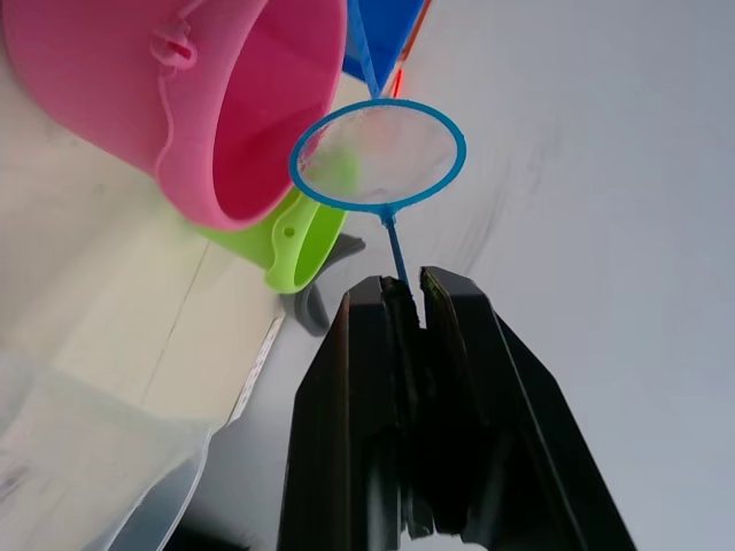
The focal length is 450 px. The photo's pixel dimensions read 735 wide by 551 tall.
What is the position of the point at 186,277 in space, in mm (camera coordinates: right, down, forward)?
(-150, 4, 371)

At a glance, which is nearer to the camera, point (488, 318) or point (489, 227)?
point (488, 318)

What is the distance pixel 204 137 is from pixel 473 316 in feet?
0.405

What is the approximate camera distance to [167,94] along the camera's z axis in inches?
5.60

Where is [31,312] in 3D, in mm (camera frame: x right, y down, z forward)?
(-177, 21, 233)

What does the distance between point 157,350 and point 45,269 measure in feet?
0.534

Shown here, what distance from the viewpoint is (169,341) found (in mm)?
389

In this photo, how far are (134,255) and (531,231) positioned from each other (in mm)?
586

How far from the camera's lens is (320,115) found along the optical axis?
0.786 ft

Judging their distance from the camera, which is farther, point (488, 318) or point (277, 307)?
point (277, 307)

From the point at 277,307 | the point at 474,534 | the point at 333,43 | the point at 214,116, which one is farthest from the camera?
the point at 277,307

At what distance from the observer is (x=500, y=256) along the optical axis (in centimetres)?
71.4

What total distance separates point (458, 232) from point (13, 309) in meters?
0.596

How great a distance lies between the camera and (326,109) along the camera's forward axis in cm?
23.9

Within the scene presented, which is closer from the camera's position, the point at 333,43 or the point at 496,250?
the point at 333,43

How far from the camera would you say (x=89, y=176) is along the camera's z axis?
0.753 feet

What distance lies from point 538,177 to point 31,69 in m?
0.673

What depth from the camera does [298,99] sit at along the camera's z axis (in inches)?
9.41

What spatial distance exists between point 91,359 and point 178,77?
0.231 metres

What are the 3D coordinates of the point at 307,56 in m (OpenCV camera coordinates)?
(-0.031, -0.109, 0.226)

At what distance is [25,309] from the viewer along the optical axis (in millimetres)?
229

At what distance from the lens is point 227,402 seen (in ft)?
2.160

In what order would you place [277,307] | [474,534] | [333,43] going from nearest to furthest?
[474,534], [333,43], [277,307]
